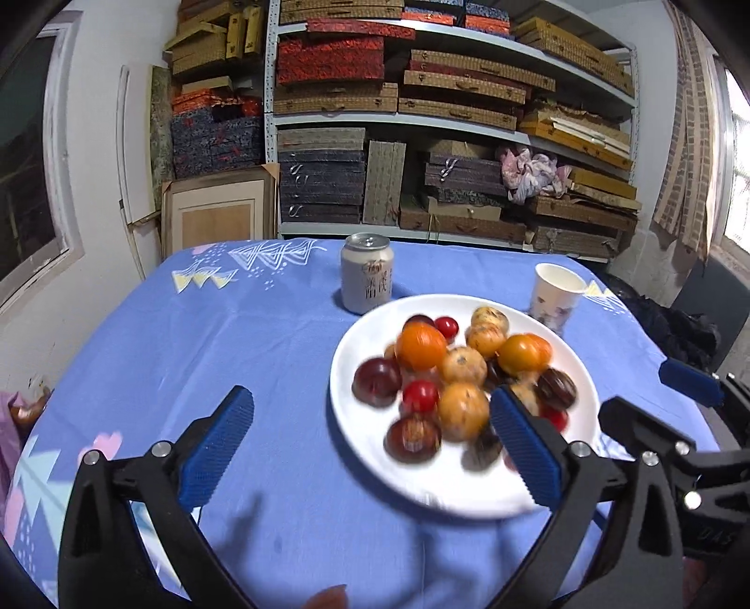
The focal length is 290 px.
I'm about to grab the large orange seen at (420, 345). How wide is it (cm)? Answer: 4 centimetres
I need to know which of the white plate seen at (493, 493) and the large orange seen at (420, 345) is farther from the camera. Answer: The large orange
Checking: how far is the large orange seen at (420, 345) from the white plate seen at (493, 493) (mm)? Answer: 135 millimetres
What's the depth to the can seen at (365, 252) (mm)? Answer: 322 millimetres
